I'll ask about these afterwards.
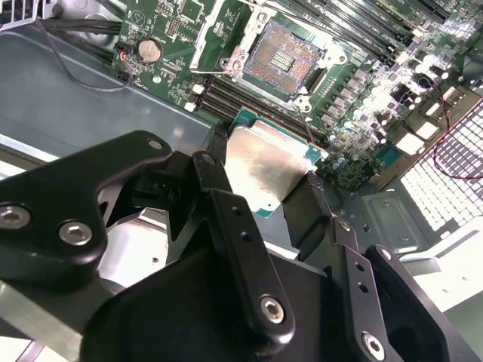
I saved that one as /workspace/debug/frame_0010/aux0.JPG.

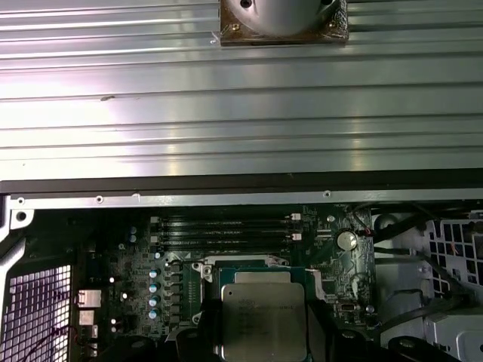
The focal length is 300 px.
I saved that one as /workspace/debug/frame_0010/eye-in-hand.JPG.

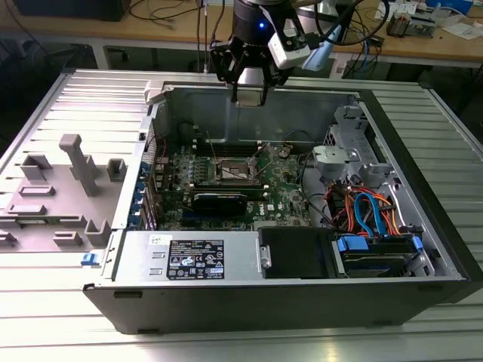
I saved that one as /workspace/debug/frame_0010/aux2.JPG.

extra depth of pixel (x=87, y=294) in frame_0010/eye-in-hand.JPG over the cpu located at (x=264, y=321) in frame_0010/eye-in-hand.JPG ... 142 mm
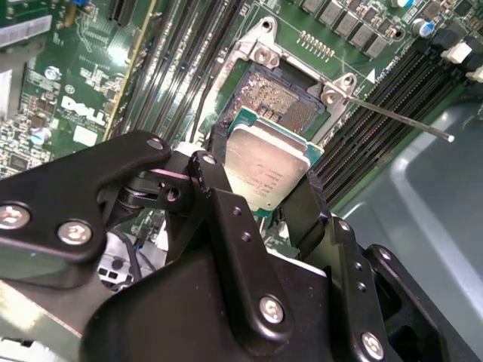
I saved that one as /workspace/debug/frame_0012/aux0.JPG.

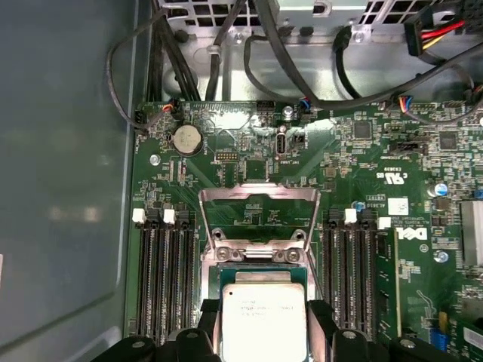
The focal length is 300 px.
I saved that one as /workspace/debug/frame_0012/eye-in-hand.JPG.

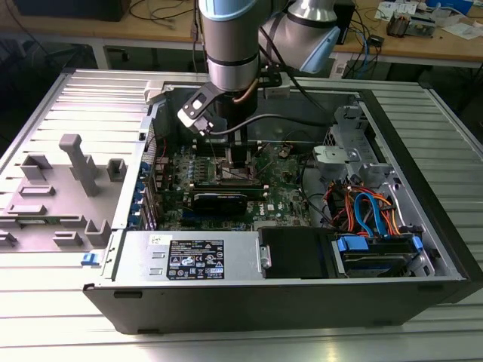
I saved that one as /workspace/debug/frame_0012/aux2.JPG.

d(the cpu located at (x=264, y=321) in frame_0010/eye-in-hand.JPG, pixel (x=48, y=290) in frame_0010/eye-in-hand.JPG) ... 209 mm
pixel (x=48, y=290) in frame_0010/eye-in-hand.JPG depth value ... 256 mm
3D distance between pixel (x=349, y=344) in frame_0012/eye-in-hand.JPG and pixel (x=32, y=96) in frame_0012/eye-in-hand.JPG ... 153 mm
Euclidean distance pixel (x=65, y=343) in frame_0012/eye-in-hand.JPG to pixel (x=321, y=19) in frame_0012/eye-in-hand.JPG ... 200 mm
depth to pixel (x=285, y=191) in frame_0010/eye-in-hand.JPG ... 178 mm
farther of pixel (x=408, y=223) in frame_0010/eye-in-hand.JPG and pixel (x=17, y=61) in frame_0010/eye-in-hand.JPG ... pixel (x=17, y=61) in frame_0010/eye-in-hand.JPG
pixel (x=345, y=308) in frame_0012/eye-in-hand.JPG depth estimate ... 192 mm
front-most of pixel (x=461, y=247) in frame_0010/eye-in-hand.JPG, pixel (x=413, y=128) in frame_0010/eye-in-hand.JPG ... pixel (x=461, y=247) in frame_0010/eye-in-hand.JPG
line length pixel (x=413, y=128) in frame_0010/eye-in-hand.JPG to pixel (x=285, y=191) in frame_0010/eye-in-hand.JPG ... 265 mm
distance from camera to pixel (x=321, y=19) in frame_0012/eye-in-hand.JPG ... 141 mm
